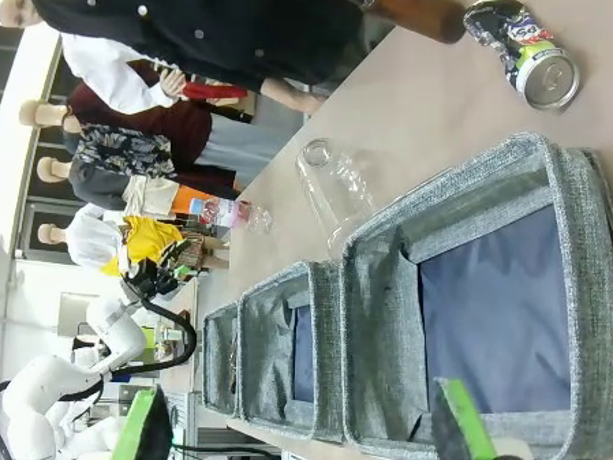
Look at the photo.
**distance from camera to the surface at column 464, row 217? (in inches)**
17.8 inches

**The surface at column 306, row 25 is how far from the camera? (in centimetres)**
77.2 centimetres

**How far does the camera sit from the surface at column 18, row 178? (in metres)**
4.403 metres

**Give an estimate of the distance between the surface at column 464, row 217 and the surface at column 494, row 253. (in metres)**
0.047 metres

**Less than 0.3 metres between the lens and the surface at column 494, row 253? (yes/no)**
No

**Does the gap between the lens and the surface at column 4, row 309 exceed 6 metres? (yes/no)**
No

